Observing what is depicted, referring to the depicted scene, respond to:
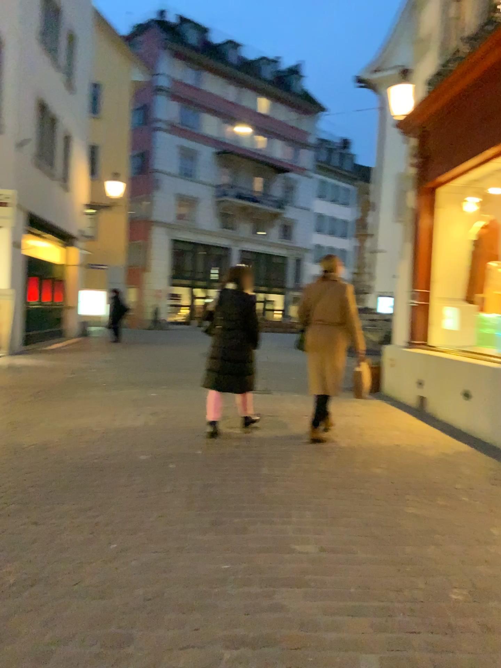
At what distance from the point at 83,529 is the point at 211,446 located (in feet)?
6.07

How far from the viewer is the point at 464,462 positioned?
4.23 metres

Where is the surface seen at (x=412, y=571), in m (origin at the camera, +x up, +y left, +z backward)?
(-1.10, -0.73, -2.50)

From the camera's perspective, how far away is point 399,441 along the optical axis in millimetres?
4891

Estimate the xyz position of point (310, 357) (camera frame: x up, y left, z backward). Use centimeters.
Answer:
(-27, -54, -495)

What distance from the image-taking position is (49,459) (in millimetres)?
4223

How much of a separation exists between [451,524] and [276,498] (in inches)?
40.4

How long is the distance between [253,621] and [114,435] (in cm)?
309

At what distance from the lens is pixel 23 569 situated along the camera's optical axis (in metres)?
2.52

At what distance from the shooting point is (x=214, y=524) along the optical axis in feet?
9.98

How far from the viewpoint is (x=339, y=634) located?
204cm

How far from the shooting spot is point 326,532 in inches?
116

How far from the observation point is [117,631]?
206 cm

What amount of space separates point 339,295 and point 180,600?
319 cm

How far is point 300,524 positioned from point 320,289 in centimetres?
242

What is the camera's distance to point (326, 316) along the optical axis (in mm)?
4910

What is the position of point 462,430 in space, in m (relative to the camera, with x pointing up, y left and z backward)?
(-0.92, -1.89, -4.93)
